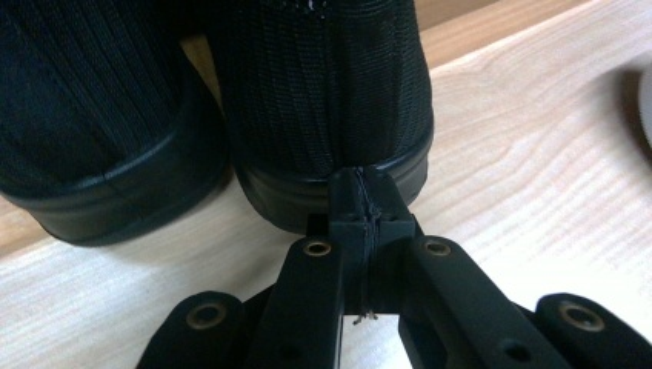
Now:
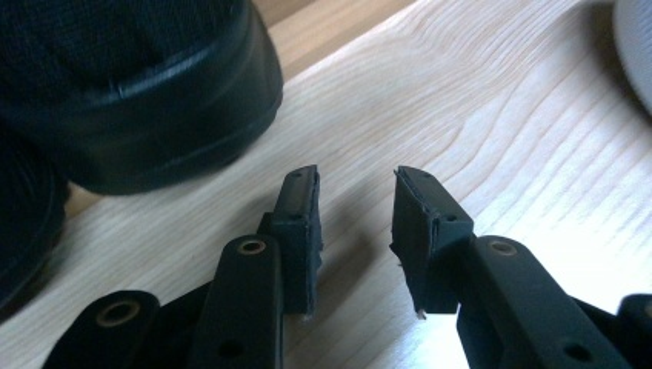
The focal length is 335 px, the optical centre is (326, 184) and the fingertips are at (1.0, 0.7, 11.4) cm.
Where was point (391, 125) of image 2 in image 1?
[458, 136]
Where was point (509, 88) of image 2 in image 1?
[551, 124]
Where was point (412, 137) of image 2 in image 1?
[473, 148]
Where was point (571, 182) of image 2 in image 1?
[588, 200]
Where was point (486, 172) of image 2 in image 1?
[526, 183]
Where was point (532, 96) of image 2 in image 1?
[568, 132]
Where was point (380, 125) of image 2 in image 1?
[450, 134]
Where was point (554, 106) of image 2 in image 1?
[584, 143]
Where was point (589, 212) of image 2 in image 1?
[598, 225]
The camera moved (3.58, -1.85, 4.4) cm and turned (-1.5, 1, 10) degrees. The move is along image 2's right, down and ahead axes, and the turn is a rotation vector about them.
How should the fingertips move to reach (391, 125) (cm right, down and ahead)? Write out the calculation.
In image 1: (458, 136)
Lens distortion: small
Without the rotation = (458, 136) rotated by (1.5, -1, -10) degrees = (441, 106)
Shift in x = 441 − 391 = 50 px
Pixels from centre = 441 − 326 = 115 px
Depth = (focal length × move right − pixels from centre × move ahead) ÷ shift = (335 × 3.58 − 115 × 4.4) ÷ 50 = (1199.3 − 506) ÷ 50 = 693.3 ÷ 50 = 13.9 cm
Right of the camera = (x − centre x) × depth ÷ focal length = (391 − 326) × 13.9 ÷ 335 = 2.7 cm
Down from the camera = (y − centre y) × depth ÷ focal length = (125 − 184) × 13.9 ÷ 335 = -2.4 cm
From the fingertips = (right, down, depth) − fingertips = (2.7, -2.4, 13.9) − (1.0, 0.7, 11.4) = (1.7, -3.1, 2.5) cm
Is that point where the fingertips would close? no
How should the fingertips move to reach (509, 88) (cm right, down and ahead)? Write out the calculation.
In image 1: (551, 124)
Lens distortion: small
Without the rotation = (551, 124) rotated by (1.5, -1, -10) degrees = (530, 78)
Shift in x = 530 − 509 = 21 px
Pixels from centre = 530 − 326 = 204 px
Depth = (focal length × move right − pixels from centre × move ahead) ÷ shift = (335 × 3.58 − 204 × 4.4) ÷ 21 = (1199.3 − 897.6) ÷ 21 = 301.7 ÷ 21 = 14.4 cm
Right of the camera ≈ 8.0 cm
Down from the camera ≈ -4.2 cm
From the fingertips = (right, down, depth) − fingertips = (8.0, -4.2, 14.4) − (1.0, 0.7, 11.4) = (7.0, -4.9, 3.0) cm
Is that point where the fingertips would close? no
